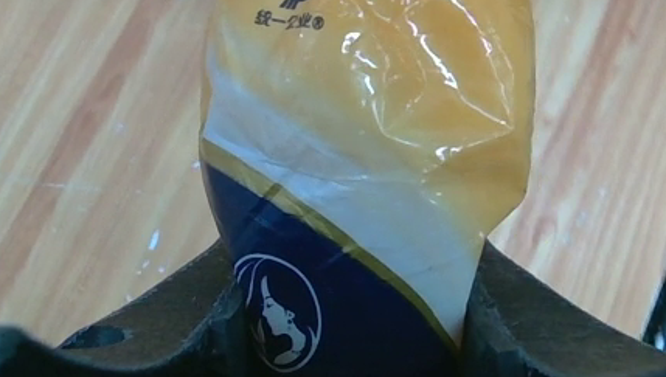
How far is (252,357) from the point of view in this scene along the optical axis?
0.270ft

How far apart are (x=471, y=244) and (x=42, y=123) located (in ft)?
0.90

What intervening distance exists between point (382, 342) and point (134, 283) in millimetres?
234

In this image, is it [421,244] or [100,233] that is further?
[100,233]

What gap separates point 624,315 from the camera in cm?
29.4

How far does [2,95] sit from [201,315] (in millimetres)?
272

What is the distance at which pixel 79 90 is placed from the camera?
312 millimetres

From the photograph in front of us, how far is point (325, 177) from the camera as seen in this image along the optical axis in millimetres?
80

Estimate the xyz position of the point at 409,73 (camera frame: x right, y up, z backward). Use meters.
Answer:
(0.009, 0.013, -0.076)

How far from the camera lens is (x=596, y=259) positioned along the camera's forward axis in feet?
0.97

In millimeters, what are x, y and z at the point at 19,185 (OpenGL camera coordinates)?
(-140, 2, -307)

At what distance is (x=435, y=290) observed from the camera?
85 millimetres

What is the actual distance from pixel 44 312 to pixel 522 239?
0.21 metres

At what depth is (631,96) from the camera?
306 millimetres

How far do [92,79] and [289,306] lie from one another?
25.6cm

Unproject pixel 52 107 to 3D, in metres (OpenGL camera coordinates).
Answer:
(-0.128, 0.037, -0.311)

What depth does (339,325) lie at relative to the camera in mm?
87

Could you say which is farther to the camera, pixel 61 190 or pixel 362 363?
pixel 61 190

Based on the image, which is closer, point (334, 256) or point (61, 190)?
point (334, 256)

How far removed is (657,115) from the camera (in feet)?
1.00

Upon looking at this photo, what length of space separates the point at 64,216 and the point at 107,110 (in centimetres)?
5.1
